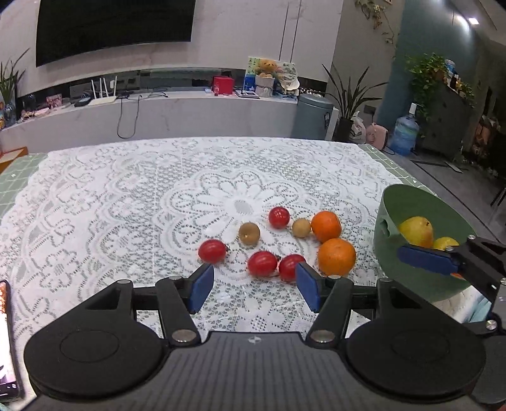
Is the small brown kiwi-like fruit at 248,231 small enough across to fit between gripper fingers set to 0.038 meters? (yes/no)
Yes
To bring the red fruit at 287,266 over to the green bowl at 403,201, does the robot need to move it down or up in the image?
Up
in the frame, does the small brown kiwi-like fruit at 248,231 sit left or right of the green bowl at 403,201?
Left
